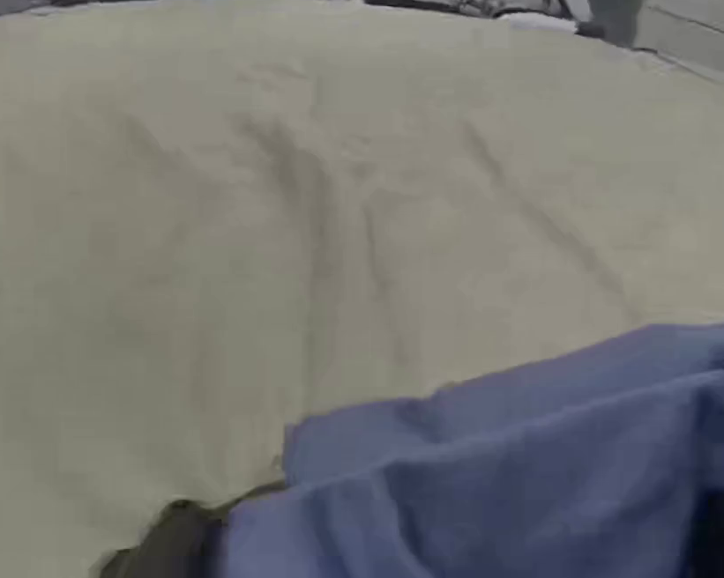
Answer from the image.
the spot at pixel (264, 350) camera distance - 15 centimetres
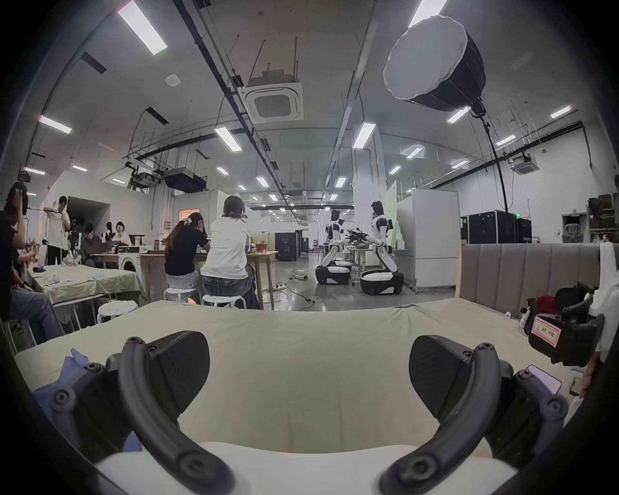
the spot at pixel (287, 90) camera distance - 215 centimetres
